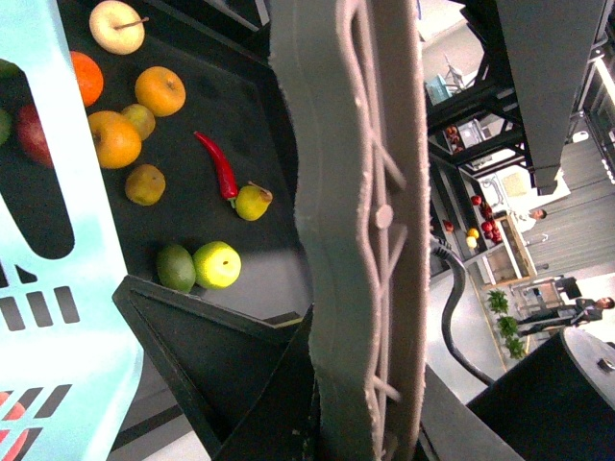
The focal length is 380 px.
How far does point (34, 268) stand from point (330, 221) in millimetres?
235

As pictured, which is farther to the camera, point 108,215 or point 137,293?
point 108,215

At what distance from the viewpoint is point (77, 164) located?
7.95 inches

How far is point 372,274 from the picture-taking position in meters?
0.062

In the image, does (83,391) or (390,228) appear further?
(83,391)

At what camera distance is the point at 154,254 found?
1.842ft

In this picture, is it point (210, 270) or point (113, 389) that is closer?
point (113, 389)

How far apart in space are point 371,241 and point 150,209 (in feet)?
1.878

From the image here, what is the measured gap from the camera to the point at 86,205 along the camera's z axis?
0.206 metres

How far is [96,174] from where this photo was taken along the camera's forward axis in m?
0.207

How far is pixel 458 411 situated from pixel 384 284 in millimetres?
25

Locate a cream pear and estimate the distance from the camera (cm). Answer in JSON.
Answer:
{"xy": [116, 25], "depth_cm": 59.1}

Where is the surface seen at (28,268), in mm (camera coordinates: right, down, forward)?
(-168, 21, 229)

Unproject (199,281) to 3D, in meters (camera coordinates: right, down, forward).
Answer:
(-0.166, 0.074, 0.593)

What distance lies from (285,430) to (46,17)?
0.227 metres

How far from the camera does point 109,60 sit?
600mm

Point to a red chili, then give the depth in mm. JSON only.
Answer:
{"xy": [219, 166], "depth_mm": 733}

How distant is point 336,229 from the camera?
0.206ft

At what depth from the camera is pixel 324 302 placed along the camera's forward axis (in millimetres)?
66
